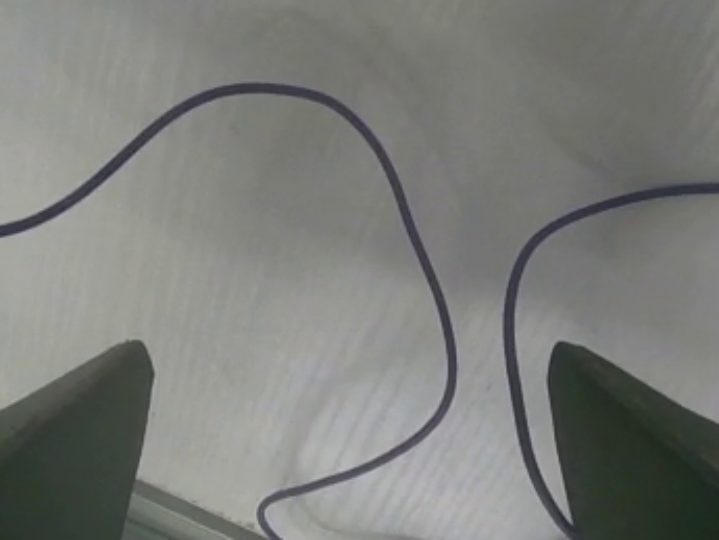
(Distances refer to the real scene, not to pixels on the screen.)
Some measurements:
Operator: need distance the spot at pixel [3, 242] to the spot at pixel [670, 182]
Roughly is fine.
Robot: 16 centimeters
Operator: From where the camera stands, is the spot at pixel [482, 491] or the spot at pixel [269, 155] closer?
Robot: The spot at pixel [269, 155]
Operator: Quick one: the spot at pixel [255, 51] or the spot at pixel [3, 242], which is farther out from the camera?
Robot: The spot at pixel [3, 242]
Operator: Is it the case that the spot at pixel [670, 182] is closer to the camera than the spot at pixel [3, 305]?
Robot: Yes
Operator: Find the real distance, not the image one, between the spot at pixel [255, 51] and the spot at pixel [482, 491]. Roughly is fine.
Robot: 12 centimeters
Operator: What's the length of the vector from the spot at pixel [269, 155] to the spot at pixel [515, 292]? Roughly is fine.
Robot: 6 centimeters
